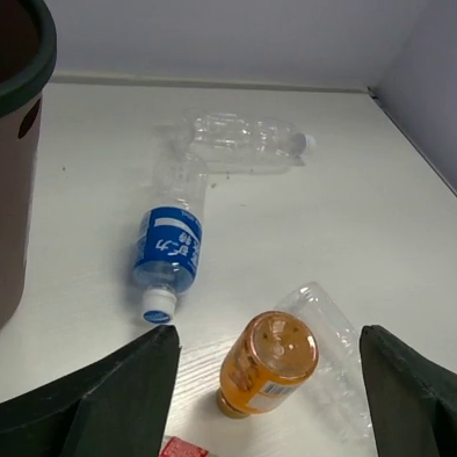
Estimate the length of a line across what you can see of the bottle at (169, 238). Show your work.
True size ≈ 6.1 cm
Edges: (138, 233), (200, 243)
Size in pixels = √((200 − 138)² + (243 − 233)²) = 63 px
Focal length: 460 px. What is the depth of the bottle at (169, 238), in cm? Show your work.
Distance = focal length × true size ÷ size in pixels = 460 × 6.1 ÷ 63 = 44.5 cm
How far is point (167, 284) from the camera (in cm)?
43.3
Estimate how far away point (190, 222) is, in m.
0.46
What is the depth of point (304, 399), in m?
0.47
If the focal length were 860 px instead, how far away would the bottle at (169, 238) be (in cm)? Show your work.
Distance = focal length × true size ÷ size in pixels = 860 × 6.1 ÷ 63 = 83.3 cm
